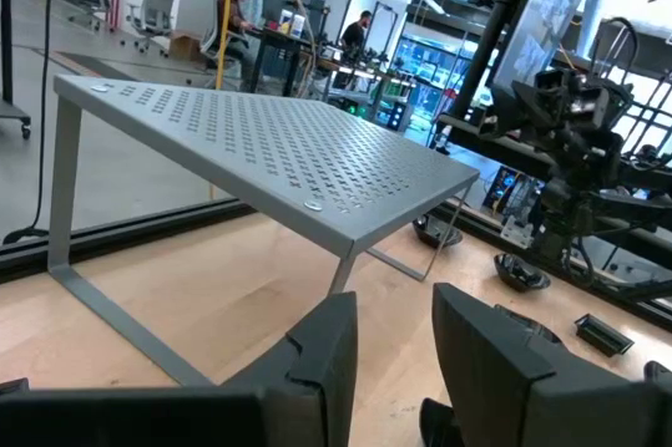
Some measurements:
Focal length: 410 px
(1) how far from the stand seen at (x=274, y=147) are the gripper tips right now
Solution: 0.18 m in a straight line.
